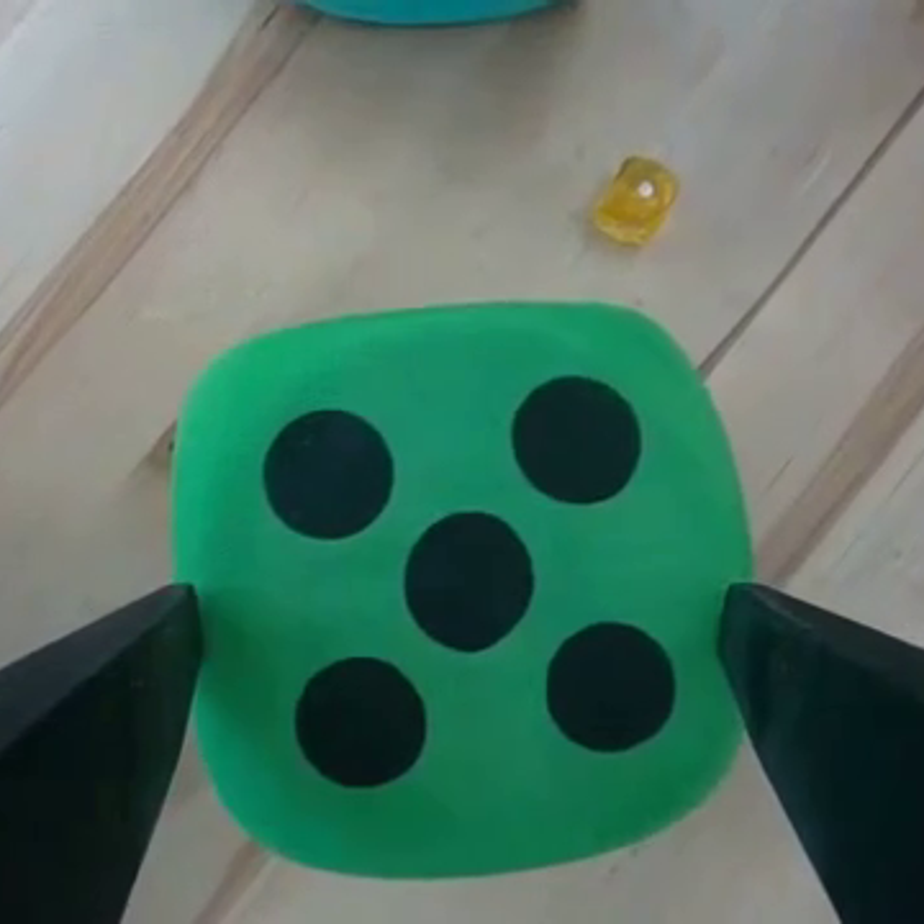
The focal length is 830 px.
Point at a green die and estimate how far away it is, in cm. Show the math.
Location: (460, 527)
Endpoints: (435, 308), (498, 872)
Apparent size = sqrt((498 - 435)**2 + (872 - 308)**2) = 568 px
Real size ~ 7.5 cm
Depth = focal length * real size / apparent size = 830 * 7.5 / 568 = 11.0 cm
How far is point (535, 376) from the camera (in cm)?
10.9
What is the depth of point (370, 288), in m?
0.190
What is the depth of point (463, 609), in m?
0.108
